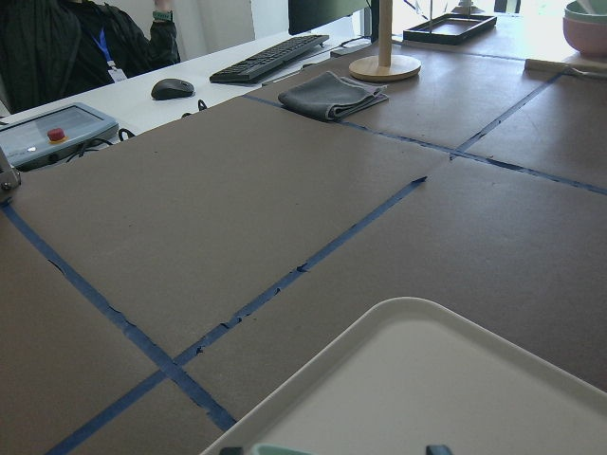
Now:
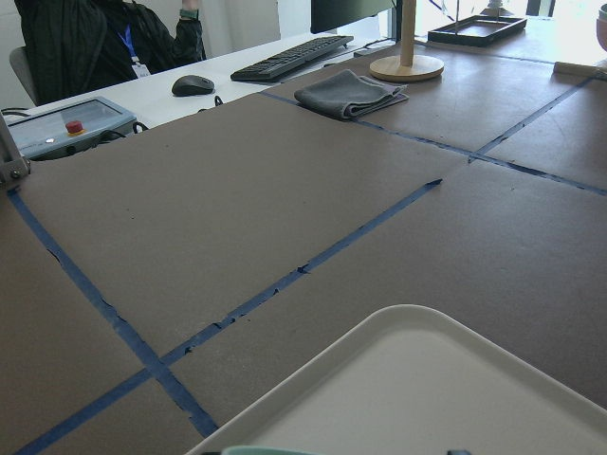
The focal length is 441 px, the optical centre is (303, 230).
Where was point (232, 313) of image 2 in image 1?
[238, 313]
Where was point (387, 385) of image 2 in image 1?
[390, 372]
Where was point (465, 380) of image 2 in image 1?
[461, 364]
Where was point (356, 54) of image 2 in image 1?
[333, 53]
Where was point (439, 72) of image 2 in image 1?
[417, 71]
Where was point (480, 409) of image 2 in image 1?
[476, 389]
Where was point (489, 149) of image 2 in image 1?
[469, 146]
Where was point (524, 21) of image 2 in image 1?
[494, 18]
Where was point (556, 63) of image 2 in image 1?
[527, 60]
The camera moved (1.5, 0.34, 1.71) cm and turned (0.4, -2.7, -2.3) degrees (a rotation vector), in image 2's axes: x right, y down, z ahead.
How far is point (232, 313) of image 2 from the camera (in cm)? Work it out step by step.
In image 1: (238, 313)
Lens distortion: small
Without the rotation = (238, 313) rotated by (-0.4, 2.7, 2.3) degrees = (256, 313)
Shift in x = 256 - 232 = 24 px
Pixels from centre = 256 - 303 = -47 px
Depth = (focal length × move right - pixels from centre × move ahead) / shift = (441 × 1.5 - (-47) × 1.71) / 24 = (661.5 - (-80.37)) / 24 = 741.87 / 24 = 30.9 cm
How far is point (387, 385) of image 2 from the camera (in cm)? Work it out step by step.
In image 1: (390, 372)
Lens distortion: small
Without the rotation = (390, 372) rotated by (-0.4, 2.7, 2.3) degrees = (406, 381)
Shift in x = 406 - 387 = 19 px
Pixels from centre = 406 - 303 = 103 px
Depth = (focal length × move right - pixels from centre × move ahead) / shift = (441 × 1.5 - 103 × 1.71) / 19 = (661.5 - 176.13) / 19 = 485.37 / 19 = 25.5 cm
